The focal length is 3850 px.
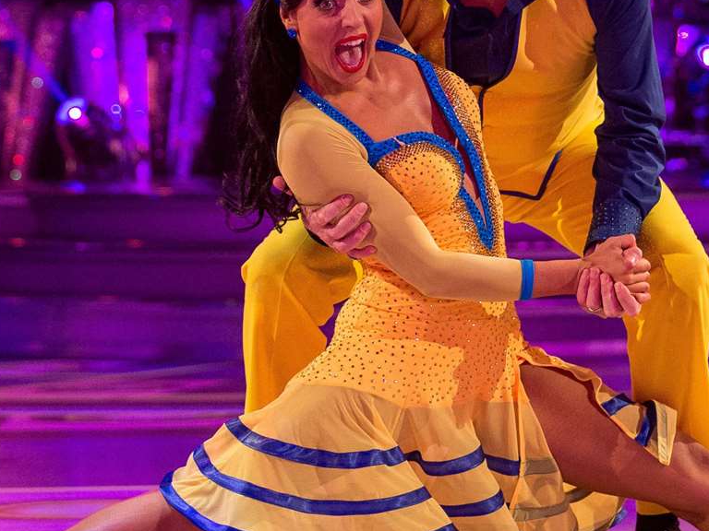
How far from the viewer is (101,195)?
1226 centimetres

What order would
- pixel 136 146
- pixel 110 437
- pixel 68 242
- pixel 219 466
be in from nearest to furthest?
pixel 219 466 → pixel 110 437 → pixel 68 242 → pixel 136 146

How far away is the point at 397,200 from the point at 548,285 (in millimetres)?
232

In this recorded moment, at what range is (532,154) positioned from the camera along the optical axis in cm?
589

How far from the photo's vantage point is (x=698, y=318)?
5597 mm

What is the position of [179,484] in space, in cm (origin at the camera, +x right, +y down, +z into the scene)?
(-23, 29, 516)

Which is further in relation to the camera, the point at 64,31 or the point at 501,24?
the point at 64,31

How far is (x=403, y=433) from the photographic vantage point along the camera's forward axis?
5195 millimetres

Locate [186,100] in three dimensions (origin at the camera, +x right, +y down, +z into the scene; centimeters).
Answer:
(-69, -68, 1587)

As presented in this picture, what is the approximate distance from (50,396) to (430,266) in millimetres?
4809

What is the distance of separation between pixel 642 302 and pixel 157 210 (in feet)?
22.0

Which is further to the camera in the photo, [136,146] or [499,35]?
[136,146]

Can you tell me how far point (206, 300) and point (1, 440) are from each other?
9.49ft

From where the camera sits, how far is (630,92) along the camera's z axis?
5502 mm

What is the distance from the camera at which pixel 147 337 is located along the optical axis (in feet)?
36.9

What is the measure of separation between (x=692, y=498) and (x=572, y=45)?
730 millimetres

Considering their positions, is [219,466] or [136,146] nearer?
[219,466]

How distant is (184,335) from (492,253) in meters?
5.77

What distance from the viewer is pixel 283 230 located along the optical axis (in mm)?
5812

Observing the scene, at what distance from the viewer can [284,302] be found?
576cm

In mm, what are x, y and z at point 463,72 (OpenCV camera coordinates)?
(161, -285, 5665)

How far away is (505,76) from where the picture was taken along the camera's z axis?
5693mm

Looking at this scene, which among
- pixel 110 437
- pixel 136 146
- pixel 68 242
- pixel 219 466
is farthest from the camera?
pixel 136 146
